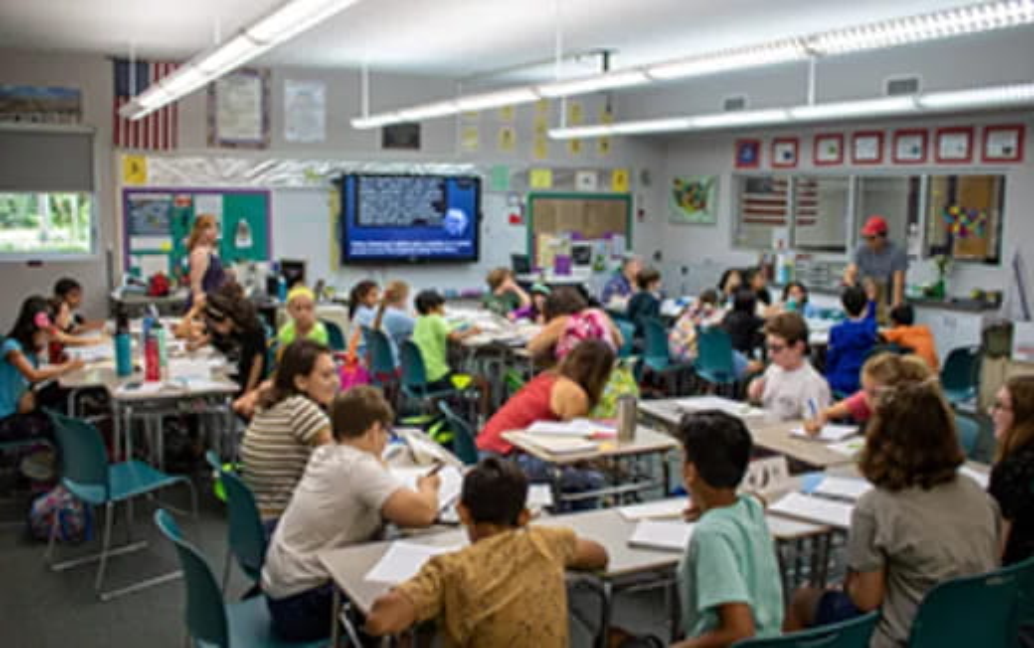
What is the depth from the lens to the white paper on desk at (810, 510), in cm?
329.5
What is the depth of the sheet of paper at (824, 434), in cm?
429.3
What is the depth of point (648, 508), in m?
3.285
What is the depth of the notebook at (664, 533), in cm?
300.8
